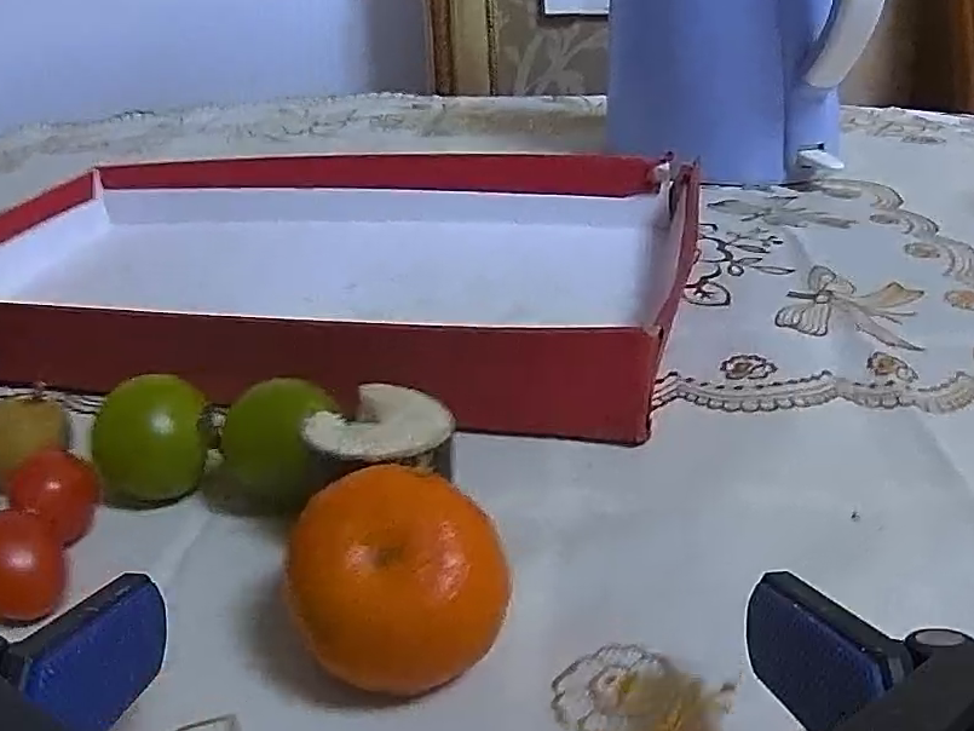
Determine the physical width of the orange.
4.2 cm.
Seen from the camera, which is farther off, the tray or the small red tomato near (47, 485)?
The tray.
